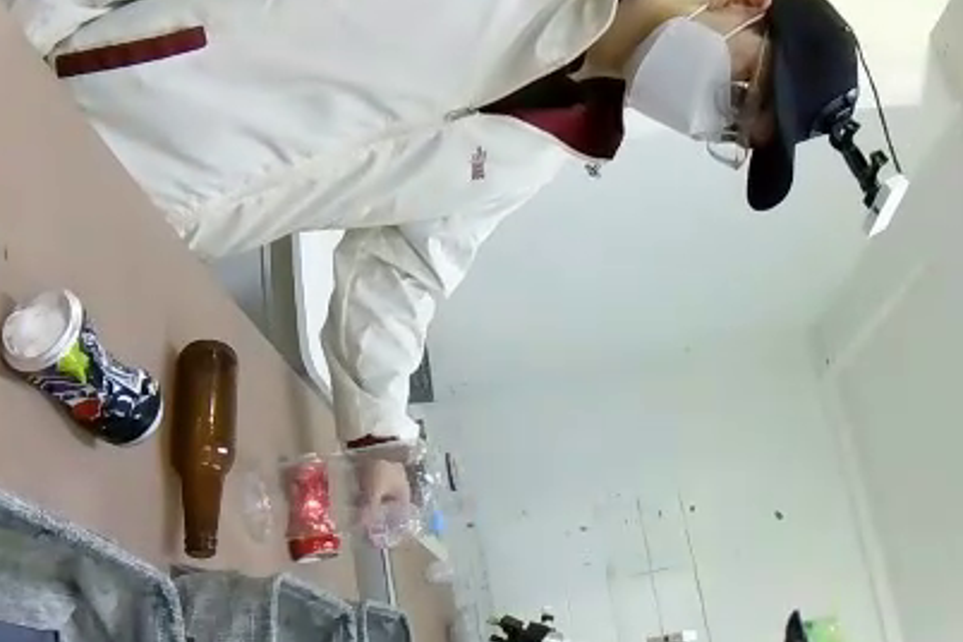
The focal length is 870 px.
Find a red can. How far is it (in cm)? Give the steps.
Position in the image: (310, 492)
Edges: (299, 460), (316, 559)
Apparent span = √((316 − 299)² + (559 − 460)²) = 100 px
Real span ≈ 12.2 cm
Distance = focal length × real span ÷ apparent span = 870 × 12.2 ÷ 100 = 106.1 cm
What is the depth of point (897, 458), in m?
3.296
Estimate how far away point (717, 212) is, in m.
3.121
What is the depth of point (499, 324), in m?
3.639
